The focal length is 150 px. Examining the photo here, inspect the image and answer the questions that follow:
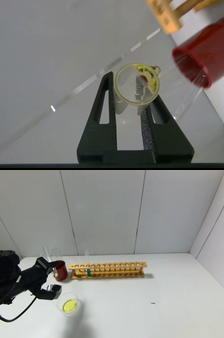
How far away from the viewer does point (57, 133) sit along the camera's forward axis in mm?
441

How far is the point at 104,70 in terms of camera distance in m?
0.42

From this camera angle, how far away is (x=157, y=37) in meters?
0.42

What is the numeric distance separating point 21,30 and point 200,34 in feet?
1.30

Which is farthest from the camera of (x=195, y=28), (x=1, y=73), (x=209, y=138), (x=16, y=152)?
(x=209, y=138)

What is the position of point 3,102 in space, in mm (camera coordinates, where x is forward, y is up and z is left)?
(407, -50, 296)

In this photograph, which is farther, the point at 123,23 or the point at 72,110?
the point at 72,110

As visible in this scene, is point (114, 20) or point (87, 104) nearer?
point (114, 20)

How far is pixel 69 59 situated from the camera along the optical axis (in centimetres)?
40.6

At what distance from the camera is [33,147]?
442 millimetres

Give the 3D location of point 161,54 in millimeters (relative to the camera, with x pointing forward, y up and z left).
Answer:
(431, 86, -143)

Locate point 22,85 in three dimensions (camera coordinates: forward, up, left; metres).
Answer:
(0.403, -0.004, 0.241)

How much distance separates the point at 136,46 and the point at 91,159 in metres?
0.39

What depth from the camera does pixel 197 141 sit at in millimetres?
499

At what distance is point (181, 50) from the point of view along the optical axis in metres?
0.25

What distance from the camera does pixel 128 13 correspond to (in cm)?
40.1

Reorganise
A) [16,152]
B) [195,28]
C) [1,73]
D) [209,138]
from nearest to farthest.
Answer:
[195,28]
[1,73]
[16,152]
[209,138]

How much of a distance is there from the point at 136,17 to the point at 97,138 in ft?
1.30

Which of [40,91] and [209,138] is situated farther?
[209,138]

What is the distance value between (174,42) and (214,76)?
0.25 meters

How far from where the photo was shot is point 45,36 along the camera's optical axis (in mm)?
388

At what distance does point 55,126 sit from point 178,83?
0.39 metres

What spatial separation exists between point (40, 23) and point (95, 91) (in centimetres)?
23.0
